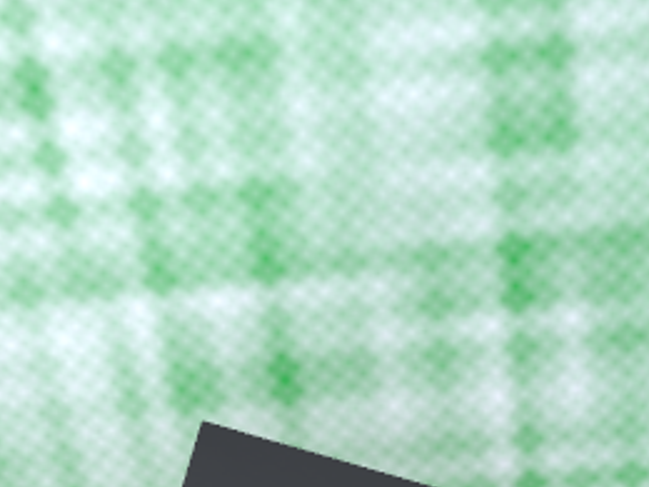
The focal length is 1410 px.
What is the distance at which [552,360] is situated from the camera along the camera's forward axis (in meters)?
0.129

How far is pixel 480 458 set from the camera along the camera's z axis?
5.24 inches

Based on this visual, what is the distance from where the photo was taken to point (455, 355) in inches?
5.09

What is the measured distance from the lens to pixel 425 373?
13.0 cm

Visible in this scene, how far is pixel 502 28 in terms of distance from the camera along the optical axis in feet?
0.388
